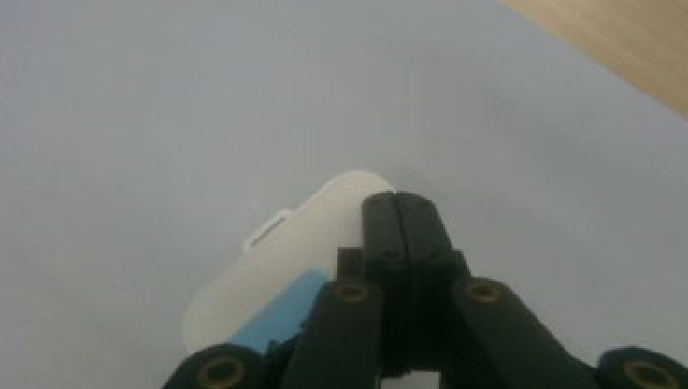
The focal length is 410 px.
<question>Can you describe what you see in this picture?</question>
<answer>My dark gripper, with its jaws closed together, is over a white rounded object with a small loop on its side and a blue part, lying on a plain pale grey surface with a bit of wood-look surface in the top right corner.</answer>
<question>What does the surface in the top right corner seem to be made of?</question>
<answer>It looks like light-coloured wood.</answer>
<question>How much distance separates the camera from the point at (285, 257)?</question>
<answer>112 millimeters</answer>
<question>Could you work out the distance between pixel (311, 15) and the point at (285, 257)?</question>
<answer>106 millimeters</answer>
